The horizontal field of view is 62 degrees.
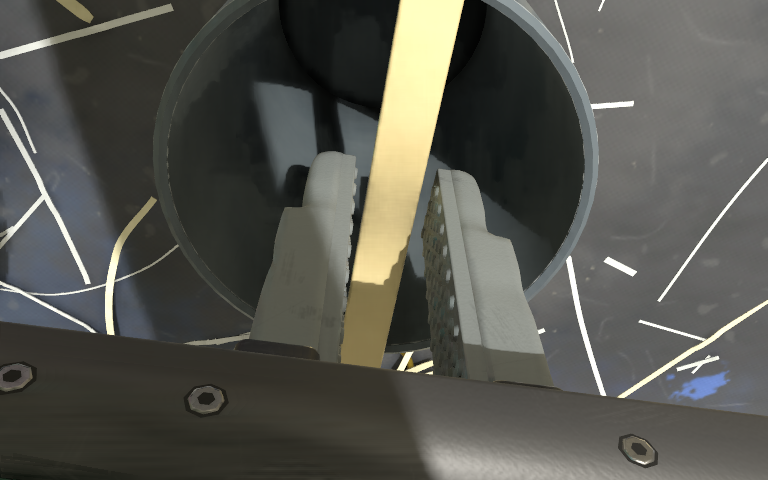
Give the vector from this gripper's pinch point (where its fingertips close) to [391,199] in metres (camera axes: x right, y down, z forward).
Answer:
(0.000, 0.002, -0.008)

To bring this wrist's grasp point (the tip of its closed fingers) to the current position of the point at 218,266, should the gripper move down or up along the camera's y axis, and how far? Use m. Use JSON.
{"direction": "down", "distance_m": 0.019}

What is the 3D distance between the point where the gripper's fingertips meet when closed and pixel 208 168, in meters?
0.060

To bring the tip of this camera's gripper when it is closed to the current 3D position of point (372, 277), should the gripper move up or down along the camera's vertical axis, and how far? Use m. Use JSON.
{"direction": "down", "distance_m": 0.022}

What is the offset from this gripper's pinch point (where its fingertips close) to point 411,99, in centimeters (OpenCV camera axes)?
(0.4, -2.0, -2.2)

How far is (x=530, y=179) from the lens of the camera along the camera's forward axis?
0.661 feet

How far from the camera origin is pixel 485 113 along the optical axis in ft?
0.884

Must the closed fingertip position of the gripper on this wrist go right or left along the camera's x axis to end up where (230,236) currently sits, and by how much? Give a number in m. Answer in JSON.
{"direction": "left", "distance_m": 0.047}

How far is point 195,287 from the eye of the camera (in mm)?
414

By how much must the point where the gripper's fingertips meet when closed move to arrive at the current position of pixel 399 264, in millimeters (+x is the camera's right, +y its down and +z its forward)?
(2, 18, 2)

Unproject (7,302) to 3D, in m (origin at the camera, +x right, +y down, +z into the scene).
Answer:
(-0.250, 0.041, 0.423)

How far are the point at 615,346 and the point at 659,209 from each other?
0.110 metres

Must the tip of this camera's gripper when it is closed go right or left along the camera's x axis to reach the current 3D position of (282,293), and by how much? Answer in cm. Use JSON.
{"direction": "left", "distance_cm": 1.9}

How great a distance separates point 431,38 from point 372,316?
77 millimetres

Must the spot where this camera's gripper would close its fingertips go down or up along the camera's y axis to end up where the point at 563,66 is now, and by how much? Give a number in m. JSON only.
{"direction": "up", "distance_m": 0.026}

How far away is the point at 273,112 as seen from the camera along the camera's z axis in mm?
266

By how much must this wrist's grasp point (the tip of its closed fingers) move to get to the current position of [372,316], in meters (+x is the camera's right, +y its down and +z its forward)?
(-0.005, 0.033, 0.012)

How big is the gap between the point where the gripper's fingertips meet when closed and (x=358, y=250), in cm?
1.7

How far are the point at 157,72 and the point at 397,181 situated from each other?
0.232 metres

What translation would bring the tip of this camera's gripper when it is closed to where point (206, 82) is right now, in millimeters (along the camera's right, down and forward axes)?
(-53, -34, 18)
